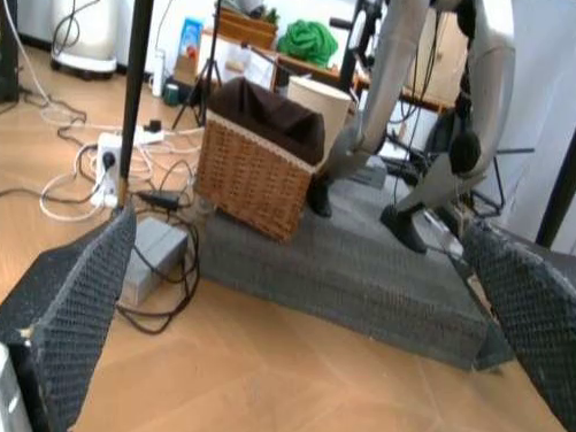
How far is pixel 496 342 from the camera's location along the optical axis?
1.058 metres

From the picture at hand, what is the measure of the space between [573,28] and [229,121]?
1.654 m

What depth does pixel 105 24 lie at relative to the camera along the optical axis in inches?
87.04

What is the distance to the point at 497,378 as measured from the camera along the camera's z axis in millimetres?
1045

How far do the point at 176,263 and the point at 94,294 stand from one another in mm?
958

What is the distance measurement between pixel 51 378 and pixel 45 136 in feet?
5.458

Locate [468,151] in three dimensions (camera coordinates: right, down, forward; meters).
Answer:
(0.502, -0.137, 1.082)

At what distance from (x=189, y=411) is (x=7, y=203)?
2.488 ft

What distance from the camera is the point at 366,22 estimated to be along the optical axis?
3.717 feet

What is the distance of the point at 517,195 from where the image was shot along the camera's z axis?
1.783 metres

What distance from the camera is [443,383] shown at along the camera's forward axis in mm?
967

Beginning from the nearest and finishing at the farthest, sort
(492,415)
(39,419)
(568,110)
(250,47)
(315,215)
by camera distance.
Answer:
(39,419) < (492,415) < (315,215) < (568,110) < (250,47)

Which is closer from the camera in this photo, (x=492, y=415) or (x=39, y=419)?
(x=39, y=419)

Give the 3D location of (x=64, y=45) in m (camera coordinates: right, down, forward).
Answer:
(-1.344, -0.773, 2.133)

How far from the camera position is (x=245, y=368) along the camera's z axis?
0.808 meters

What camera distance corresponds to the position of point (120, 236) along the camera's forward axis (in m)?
0.104

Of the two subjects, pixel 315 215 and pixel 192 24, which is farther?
pixel 192 24

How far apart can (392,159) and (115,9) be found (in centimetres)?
183.3

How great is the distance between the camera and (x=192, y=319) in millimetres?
872

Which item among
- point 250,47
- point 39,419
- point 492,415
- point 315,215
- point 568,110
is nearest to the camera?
point 39,419

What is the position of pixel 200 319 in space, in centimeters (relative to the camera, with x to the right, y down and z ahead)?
(-20.9, 18.7, 88.1)

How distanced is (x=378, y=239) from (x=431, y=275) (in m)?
0.179

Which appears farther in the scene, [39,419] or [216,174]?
[216,174]
